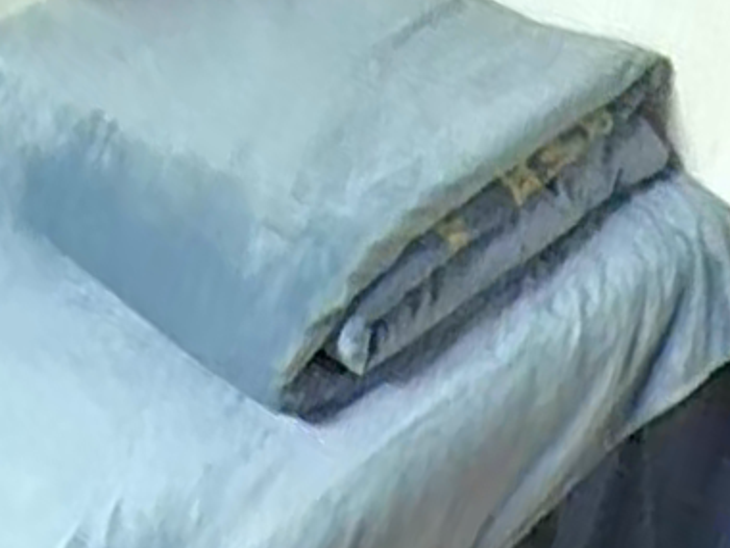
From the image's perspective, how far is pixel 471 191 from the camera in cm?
106.4

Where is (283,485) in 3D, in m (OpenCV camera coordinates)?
(-0.059, 0.154, 1.005)

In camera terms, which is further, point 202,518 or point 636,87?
point 636,87

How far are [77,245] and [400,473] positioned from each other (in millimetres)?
381

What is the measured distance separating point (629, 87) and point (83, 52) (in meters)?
0.47

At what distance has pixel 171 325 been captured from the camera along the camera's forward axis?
109.6cm

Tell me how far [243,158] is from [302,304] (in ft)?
0.52

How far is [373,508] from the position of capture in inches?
39.27

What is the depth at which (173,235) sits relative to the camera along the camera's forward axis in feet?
3.64

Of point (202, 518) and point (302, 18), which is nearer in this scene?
point (202, 518)

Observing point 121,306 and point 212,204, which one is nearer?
point 212,204

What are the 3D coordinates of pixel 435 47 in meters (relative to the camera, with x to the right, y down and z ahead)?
(0.058, -0.186, 1.145)

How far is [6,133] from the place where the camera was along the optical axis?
4.036 ft

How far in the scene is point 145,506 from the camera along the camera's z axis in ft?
3.28

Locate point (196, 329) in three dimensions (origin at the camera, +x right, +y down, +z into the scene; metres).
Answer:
(-0.130, 0.043, 1.073)

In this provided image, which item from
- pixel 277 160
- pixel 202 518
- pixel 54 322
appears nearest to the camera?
pixel 202 518

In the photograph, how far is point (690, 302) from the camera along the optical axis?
44.81 inches

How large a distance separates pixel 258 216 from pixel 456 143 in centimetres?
16.2

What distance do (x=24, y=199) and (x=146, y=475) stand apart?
0.34m

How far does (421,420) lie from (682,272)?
0.895 ft

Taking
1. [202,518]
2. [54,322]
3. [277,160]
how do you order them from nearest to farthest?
1. [202,518]
2. [277,160]
3. [54,322]

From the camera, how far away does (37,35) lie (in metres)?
1.27

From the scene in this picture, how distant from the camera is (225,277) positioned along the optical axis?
1.06 meters
